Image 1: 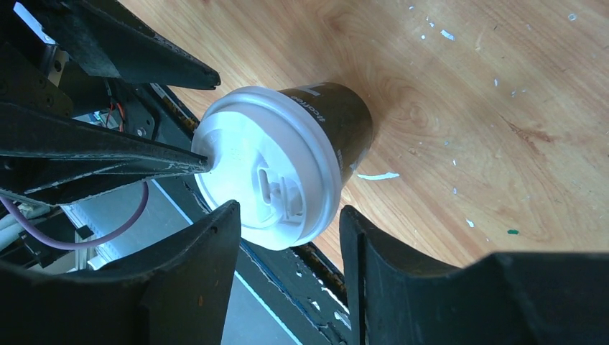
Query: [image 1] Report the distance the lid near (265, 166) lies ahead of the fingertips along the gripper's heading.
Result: 1.3 cm
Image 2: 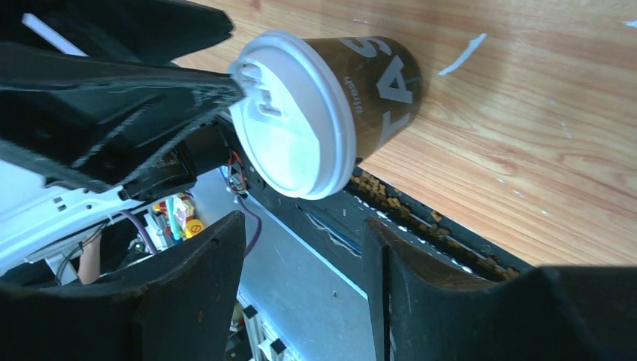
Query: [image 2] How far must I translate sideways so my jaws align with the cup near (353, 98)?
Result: right 2.4 cm
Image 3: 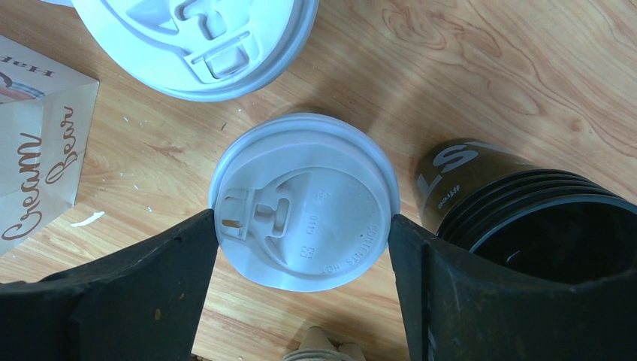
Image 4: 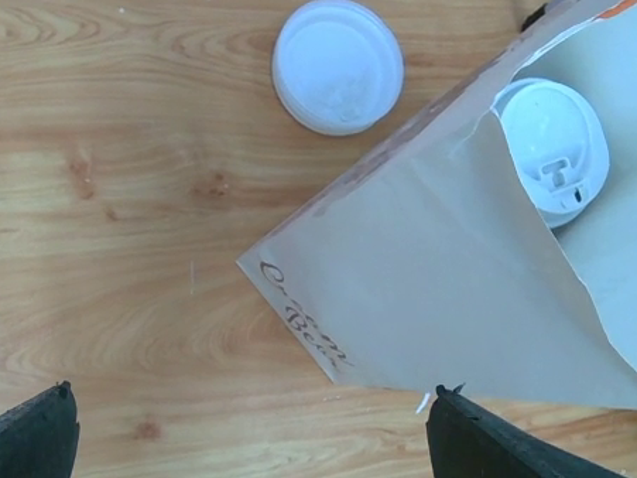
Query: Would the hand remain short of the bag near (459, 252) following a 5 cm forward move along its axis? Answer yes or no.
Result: yes
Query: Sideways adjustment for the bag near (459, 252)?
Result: right 7.2 cm
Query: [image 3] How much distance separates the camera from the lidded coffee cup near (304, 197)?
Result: 13.6 cm
